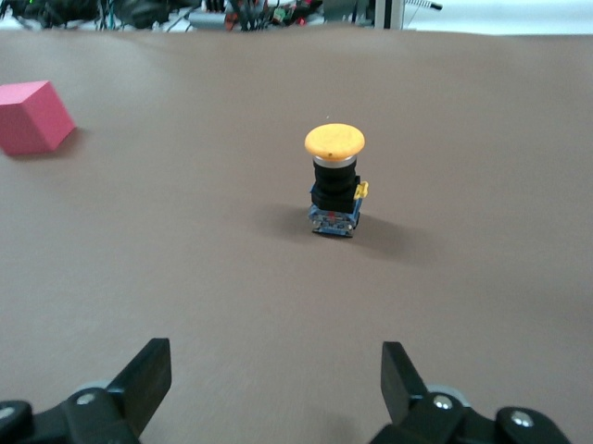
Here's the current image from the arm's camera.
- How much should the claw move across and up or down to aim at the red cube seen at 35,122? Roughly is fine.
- Needs 274 millimetres left and 154 millimetres up to point at the red cube seen at 35,122.
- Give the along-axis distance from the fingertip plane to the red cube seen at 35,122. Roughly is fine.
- Around 233 millimetres to go.
